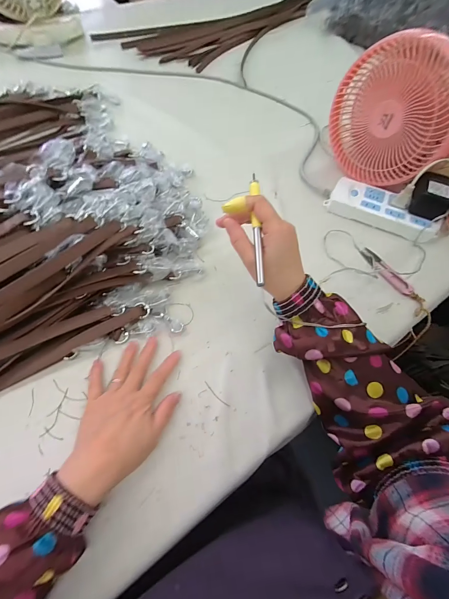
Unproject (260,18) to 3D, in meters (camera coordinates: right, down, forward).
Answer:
(0.116, -0.894, 0.917)

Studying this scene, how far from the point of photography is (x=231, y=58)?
2.555ft

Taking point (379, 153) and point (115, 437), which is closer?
point (115, 437)

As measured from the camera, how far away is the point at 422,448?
276mm

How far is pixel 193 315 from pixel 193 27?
973 millimetres

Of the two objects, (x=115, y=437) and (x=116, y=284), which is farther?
(x=116, y=284)

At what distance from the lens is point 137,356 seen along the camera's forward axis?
37.2 centimetres

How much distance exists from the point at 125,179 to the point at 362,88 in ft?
1.411

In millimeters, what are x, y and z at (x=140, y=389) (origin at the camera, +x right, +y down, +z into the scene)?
(-99, 107, 340)

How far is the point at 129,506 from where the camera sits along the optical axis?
29.9 cm

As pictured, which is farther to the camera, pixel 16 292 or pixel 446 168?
pixel 446 168

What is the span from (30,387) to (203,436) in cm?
22.1

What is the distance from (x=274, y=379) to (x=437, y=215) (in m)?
0.387

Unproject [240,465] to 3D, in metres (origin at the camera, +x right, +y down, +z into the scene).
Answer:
(0.018, 0.186, 0.322)

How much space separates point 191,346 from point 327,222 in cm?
34.4

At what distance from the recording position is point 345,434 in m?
0.328

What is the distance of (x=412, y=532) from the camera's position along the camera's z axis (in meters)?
0.229

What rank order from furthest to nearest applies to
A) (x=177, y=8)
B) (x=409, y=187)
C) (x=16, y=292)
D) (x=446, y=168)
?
(x=177, y=8)
(x=446, y=168)
(x=409, y=187)
(x=16, y=292)

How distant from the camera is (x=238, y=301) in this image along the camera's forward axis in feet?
1.410

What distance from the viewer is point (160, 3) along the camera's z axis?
91.7cm

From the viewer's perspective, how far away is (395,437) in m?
0.294

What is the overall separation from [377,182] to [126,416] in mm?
571

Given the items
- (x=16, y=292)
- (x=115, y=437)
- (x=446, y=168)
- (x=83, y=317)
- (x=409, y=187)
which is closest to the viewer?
(x=115, y=437)
